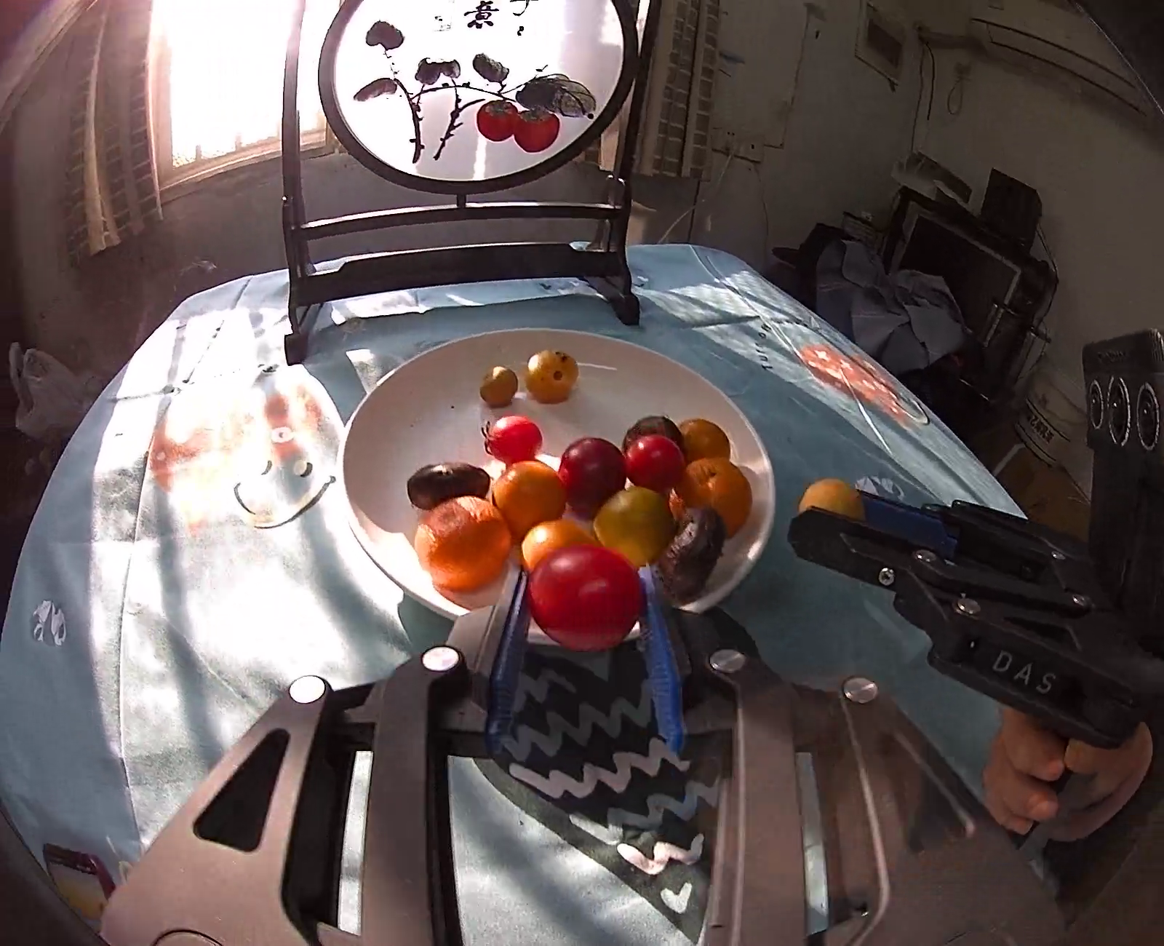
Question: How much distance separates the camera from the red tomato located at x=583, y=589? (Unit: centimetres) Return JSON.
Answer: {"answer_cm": 10.4}

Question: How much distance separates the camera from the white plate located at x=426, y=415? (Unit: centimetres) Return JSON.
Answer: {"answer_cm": 29.1}

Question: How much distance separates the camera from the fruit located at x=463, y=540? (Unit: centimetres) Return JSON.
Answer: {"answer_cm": 18.6}

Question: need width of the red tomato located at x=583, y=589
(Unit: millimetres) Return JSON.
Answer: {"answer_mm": 28}

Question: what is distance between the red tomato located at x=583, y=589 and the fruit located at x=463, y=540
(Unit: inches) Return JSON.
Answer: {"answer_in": 3.8}

